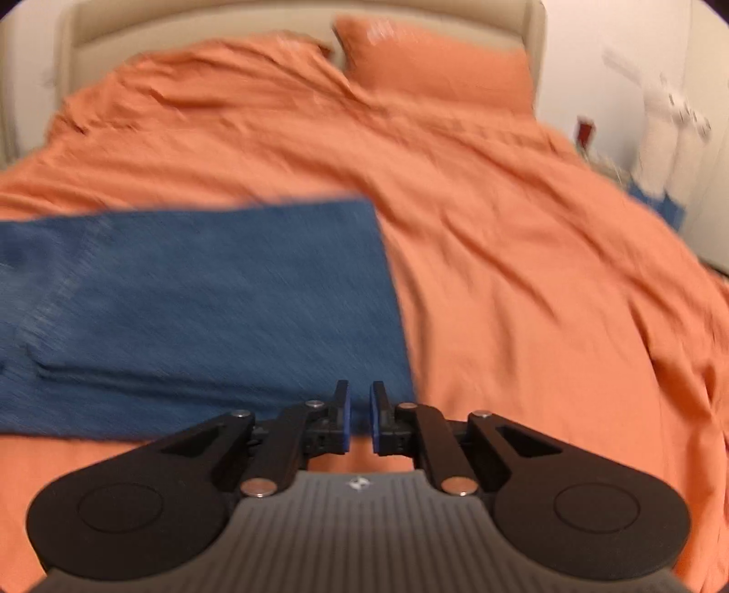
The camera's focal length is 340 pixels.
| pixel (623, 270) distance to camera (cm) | 31.2 |
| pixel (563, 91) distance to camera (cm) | 106.9 |
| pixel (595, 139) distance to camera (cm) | 120.9 |
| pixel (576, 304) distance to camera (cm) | 26.3 |
